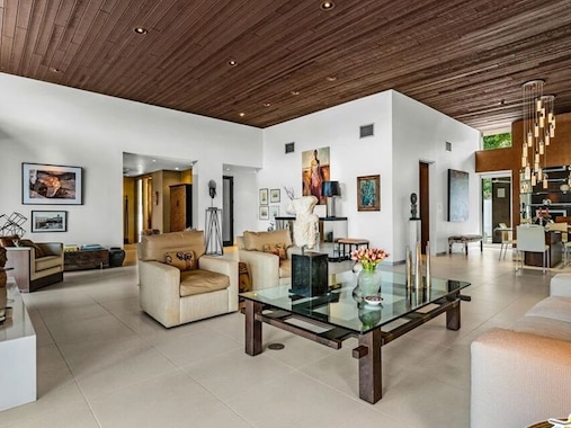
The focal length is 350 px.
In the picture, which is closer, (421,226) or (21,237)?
(21,237)

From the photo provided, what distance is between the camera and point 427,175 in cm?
862

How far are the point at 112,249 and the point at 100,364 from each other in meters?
5.06

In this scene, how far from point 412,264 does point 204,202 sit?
6.31 meters

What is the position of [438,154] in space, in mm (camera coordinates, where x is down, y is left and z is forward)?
(-1496, -3878, 8716)

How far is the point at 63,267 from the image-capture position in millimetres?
6078

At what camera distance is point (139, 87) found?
6810 mm

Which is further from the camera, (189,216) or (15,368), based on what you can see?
(189,216)

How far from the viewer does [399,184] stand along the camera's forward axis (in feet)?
23.9

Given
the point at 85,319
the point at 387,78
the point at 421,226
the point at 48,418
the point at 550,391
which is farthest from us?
the point at 421,226

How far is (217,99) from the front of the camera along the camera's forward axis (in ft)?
24.8

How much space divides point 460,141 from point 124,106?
868 cm

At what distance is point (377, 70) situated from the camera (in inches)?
234

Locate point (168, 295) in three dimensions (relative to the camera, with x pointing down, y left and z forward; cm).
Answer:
(78, 112, 336)

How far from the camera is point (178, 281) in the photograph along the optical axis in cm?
338

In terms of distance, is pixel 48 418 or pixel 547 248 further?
pixel 547 248

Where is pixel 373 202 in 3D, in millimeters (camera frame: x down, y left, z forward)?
(-253, -1877, 7383)

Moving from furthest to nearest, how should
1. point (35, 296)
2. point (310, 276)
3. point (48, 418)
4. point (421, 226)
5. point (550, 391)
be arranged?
point (421, 226)
point (35, 296)
point (310, 276)
point (48, 418)
point (550, 391)

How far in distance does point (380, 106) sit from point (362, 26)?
290cm

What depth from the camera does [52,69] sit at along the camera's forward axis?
5.97m

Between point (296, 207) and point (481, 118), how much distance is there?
809cm

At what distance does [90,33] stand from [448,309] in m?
5.50

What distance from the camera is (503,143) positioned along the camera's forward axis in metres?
11.1
